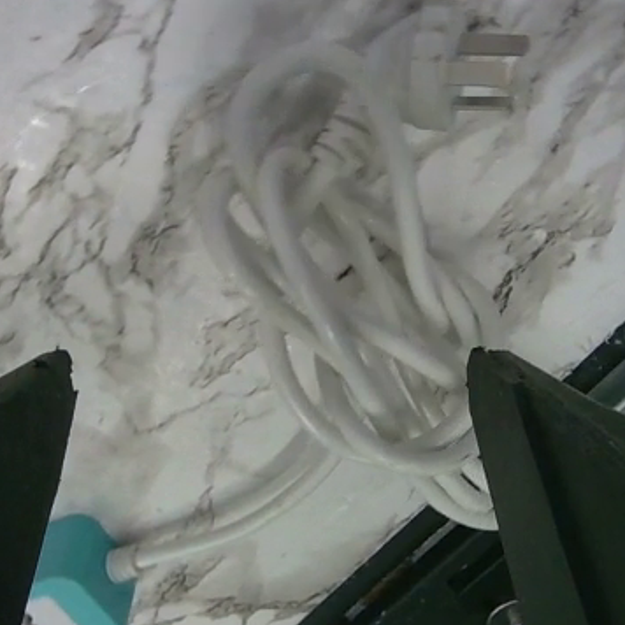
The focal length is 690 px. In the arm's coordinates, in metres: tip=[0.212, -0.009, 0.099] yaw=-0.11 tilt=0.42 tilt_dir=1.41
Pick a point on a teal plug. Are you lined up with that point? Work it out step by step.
Teal plug: at (78, 610)
Where the gripper would land: (279, 282)
Offset right in the image ≈ -0.084 m
Offset up in the image ≈ -0.149 m
Image right, in the arm's axes = (cos(yaw), sin(yaw)) = (cos(-0.11), sin(-0.11)) = (0.994, -0.110)
Image up, in the arm's axes = (-sin(yaw), cos(yaw)) = (0.110, 0.994)
Move = offset right × image right + offset up × image up = -0.084 × (0.994, -0.110) + (-0.149) × (0.110, 0.994) = (-0.100, -0.139) m
Target = tip + move = (0.212, -0.009) + (-0.100, -0.139) = (0.112, -0.148) m
Distance to move = √((-0.100)² + (-0.139)²) = 0.171 m
Lined up (within 0.02 m)? 0.171 ≥ 0.02, so no
